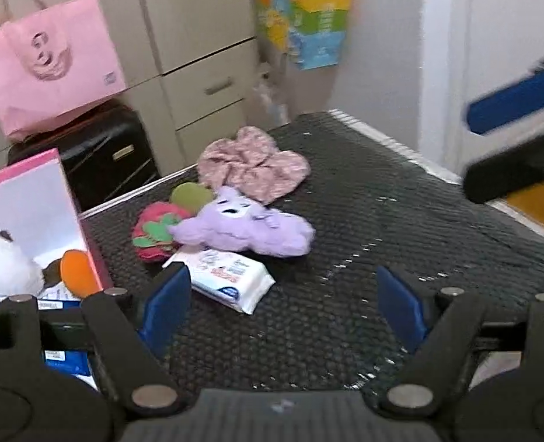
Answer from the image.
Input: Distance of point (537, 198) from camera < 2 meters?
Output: Yes
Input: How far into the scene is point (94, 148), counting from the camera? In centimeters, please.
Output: 91.2 centimeters
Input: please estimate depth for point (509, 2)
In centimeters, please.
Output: 83.5 centimeters
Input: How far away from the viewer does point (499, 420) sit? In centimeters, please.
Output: 5.2 centimeters
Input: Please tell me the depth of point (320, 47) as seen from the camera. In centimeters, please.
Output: 94.4 centimeters
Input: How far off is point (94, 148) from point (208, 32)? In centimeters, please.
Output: 52.8 centimeters
